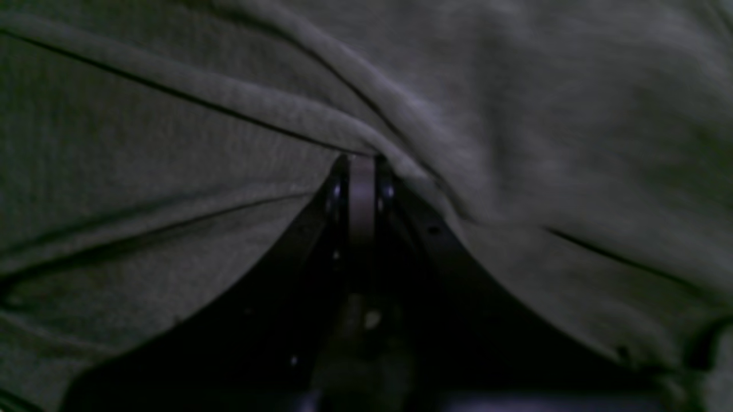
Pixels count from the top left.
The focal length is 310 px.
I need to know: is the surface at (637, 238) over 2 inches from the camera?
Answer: yes
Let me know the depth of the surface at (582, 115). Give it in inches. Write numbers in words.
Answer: four inches
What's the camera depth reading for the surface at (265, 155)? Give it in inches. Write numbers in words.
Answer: five inches
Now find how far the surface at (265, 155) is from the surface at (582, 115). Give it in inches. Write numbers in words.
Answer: four inches
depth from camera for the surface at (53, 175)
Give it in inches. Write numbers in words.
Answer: five inches
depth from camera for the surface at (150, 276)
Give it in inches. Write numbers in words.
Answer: five inches
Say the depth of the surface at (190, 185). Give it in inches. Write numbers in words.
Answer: five inches
